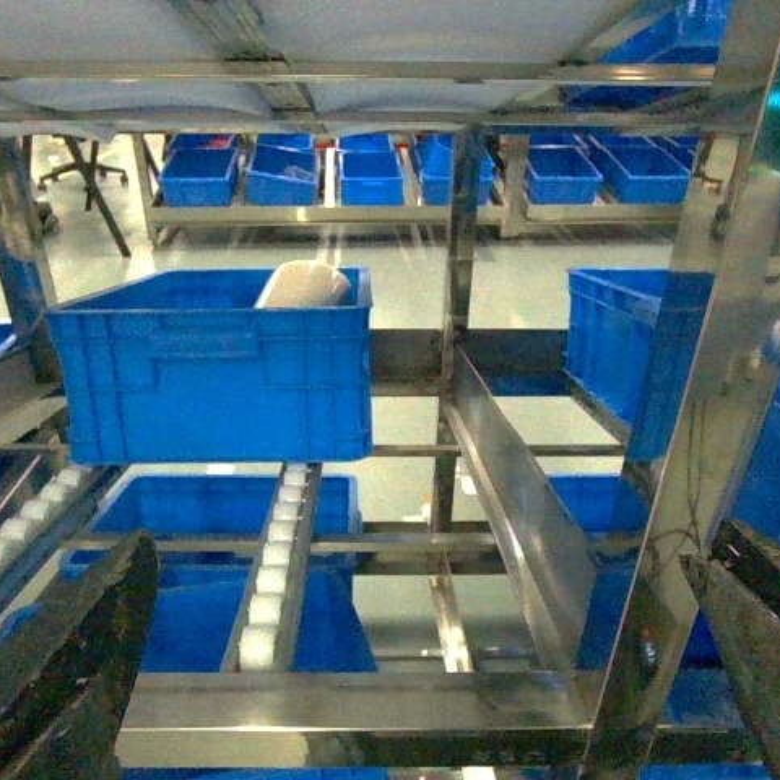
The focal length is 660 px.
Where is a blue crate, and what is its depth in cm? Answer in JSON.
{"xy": [179, 372], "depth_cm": 64.1}
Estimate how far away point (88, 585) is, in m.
0.084
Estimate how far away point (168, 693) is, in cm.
39.4
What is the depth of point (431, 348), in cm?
106.8
